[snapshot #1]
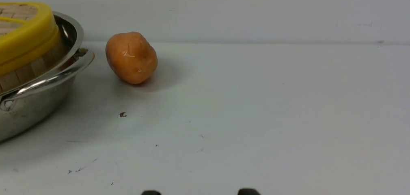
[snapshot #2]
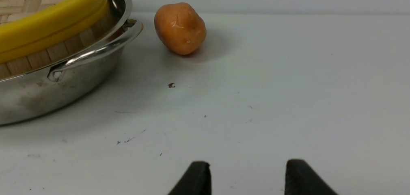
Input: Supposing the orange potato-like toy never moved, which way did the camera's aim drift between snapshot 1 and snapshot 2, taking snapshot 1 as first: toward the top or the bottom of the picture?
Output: The bottom.
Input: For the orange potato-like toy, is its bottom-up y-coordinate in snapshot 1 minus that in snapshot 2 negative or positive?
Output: Negative.
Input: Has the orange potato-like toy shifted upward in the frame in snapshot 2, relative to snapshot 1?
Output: Yes.
